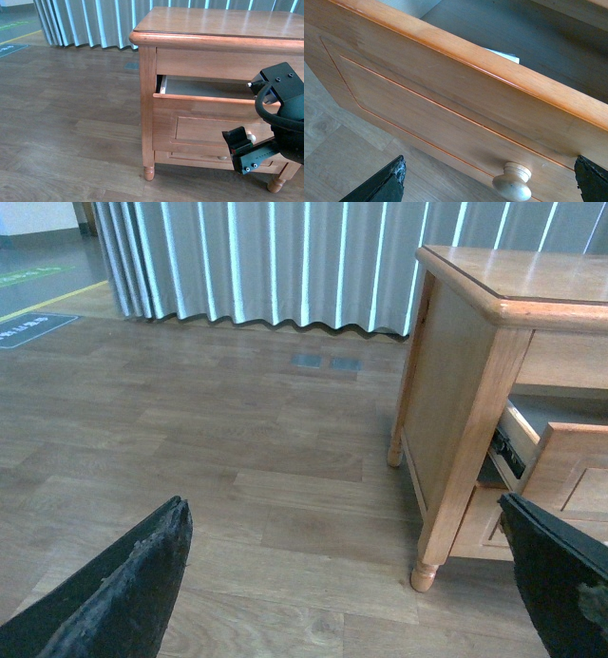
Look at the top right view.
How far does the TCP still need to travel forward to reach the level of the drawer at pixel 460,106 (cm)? 2.0
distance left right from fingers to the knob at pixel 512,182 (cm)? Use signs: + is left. -1.6
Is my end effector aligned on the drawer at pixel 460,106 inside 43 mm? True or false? True
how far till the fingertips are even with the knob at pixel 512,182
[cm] 0.5
